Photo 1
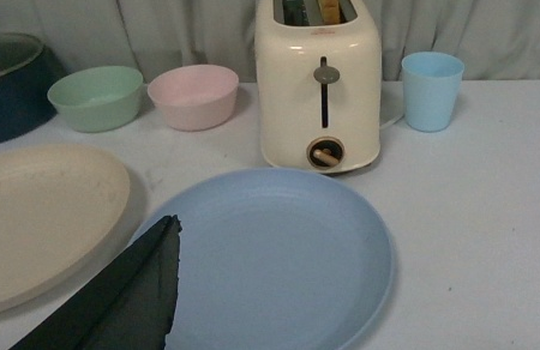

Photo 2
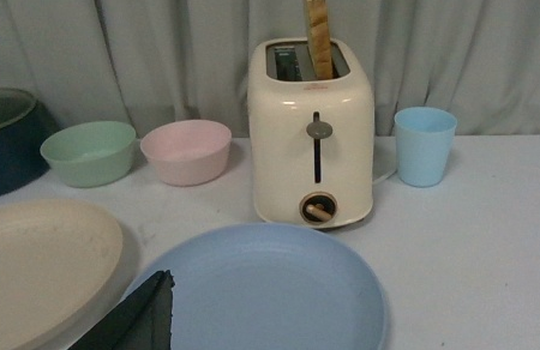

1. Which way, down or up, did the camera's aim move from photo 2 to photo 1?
down
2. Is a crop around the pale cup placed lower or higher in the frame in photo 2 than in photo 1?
lower
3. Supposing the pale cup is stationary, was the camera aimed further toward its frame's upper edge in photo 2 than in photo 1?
yes
